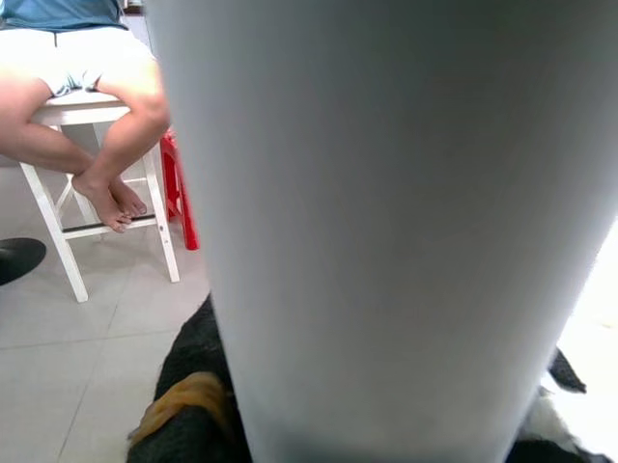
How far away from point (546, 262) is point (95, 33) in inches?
43.16

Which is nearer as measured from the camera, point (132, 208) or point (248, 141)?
point (248, 141)

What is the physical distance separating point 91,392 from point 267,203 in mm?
1149

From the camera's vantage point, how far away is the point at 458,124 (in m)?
0.039

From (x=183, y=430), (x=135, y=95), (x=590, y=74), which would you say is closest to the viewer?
(x=590, y=74)

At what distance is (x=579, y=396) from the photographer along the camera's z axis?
0.064 m

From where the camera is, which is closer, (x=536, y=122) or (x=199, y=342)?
(x=536, y=122)

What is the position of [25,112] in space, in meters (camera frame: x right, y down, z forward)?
(-0.610, -0.246, 0.834)

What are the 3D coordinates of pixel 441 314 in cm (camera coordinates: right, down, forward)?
(1.6, 1.1, 4.9)

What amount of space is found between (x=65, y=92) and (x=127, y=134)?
161 mm

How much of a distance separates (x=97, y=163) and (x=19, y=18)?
0.331 m

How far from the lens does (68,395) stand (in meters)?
0.950

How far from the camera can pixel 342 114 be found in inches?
1.56

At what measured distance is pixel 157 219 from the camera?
110.3 cm

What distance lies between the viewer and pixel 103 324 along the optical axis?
114.5 cm

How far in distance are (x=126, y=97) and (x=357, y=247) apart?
983 millimetres

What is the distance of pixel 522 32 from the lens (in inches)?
1.41

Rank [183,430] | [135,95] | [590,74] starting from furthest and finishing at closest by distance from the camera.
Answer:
[135,95]
[183,430]
[590,74]

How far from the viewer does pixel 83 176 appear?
96.1 cm

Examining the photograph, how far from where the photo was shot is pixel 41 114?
0.857m

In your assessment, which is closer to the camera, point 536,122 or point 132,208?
point 536,122

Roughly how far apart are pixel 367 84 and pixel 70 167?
106.6 centimetres

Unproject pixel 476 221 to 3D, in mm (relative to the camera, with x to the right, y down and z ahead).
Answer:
(18, -1, 43)
